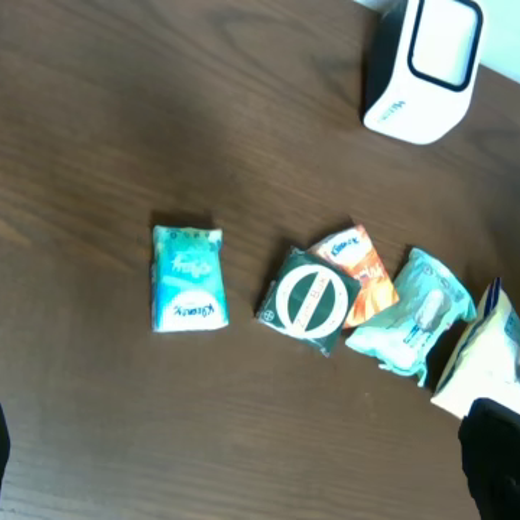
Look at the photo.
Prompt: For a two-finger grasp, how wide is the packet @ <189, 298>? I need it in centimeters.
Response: Approximately 4.9 cm.

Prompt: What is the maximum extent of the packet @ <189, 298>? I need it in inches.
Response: Approximately 2.9 in.

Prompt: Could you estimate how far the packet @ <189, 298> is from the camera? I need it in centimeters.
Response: Approximately 33.0 cm.

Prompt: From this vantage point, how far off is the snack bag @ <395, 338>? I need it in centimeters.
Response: Approximately 37.9 cm.

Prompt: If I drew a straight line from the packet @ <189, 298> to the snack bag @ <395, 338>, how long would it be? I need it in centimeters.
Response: Approximately 17.3 cm.

